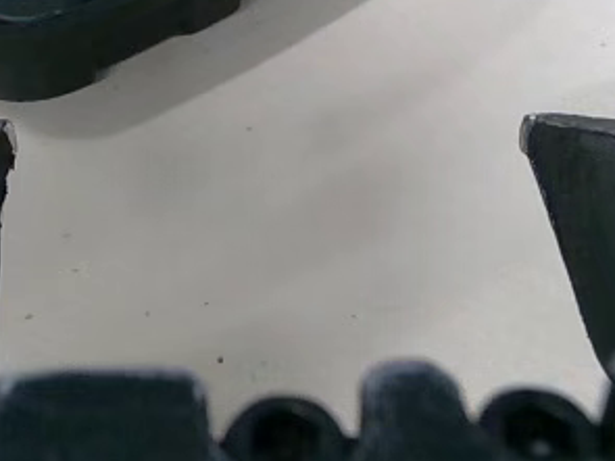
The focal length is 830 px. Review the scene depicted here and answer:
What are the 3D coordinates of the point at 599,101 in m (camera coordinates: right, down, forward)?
(0.072, -0.032, 0.210)

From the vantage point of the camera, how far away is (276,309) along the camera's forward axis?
173 millimetres

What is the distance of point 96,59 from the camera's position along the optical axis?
19.4 centimetres

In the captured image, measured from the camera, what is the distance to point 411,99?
8.17 inches

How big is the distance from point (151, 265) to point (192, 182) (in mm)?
24

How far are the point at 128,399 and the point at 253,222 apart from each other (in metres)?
0.137

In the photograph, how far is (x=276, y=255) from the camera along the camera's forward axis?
0.181 metres

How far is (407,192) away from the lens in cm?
19.2

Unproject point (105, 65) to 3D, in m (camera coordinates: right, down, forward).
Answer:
(-0.050, -0.041, 0.200)

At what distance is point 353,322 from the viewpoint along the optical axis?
17.3 cm

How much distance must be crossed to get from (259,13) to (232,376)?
10.3 centimetres

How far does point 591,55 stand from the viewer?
0.219 meters

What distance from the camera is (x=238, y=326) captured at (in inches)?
6.74

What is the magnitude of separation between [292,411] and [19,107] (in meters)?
0.167

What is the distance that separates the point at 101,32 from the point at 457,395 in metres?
0.156

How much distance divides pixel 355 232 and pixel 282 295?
2.3 cm

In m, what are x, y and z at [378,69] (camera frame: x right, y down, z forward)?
(0.018, -0.041, 0.212)

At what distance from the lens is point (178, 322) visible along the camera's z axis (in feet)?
0.559
